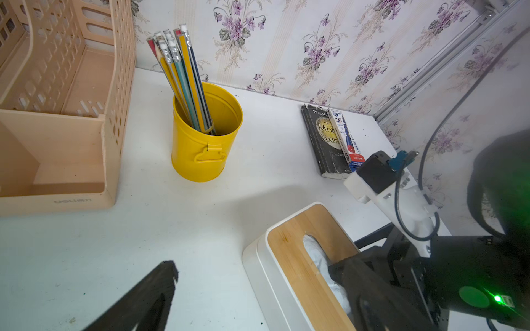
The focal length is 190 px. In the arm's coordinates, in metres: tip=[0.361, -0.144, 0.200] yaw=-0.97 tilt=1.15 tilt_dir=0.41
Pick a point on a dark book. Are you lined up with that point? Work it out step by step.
Dark book: at (332, 162)
Going straight down, the gripper lands at: (203, 294)
Gap right in the image: about 0.257 m
Gap up in the image: about 0.254 m
Image right, in the arm's axes = (cos(yaw), sin(yaw)) = (cos(-0.97), sin(-0.97)) = (0.565, -0.825)
Image up, in the arm's axes = (-sin(yaw), cos(yaw)) = (0.825, 0.565)
Move = gap right * image right + gap up * image up = 0.257 * (0.565, -0.825) + 0.254 * (0.825, 0.565) = (0.355, -0.069) m
Goal = tip + move = (0.361, -0.144) + (0.355, -0.069) = (0.716, -0.213) m
Length of the move = sqrt(0.355^2 + (-0.069)^2) = 0.362 m
Lined up (within 0.02 m)? 0.362 >= 0.02, so no
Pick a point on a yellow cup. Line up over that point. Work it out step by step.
Yellow cup: at (199, 154)
Going straight down, the gripper lands at: (203, 294)
Gap right in the image: about -0.042 m
Gap up in the image: about 0.137 m
Image right, in the arm's axes = (cos(yaw), sin(yaw)) = (cos(-0.97), sin(-0.97)) = (0.565, -0.825)
Image up, in the arm's axes = (-sin(yaw), cos(yaw)) = (0.825, 0.565)
Move = gap right * image right + gap up * image up = -0.042 * (0.565, -0.825) + 0.137 * (0.825, 0.565) = (0.089, 0.112) m
Goal = tip + move = (0.361, -0.144) + (0.089, 0.112) = (0.450, -0.032) m
Length of the move = sqrt(0.089^2 + 0.112^2) = 0.143 m
Already lined up (within 0.02 m)? 0.143 >= 0.02, so no
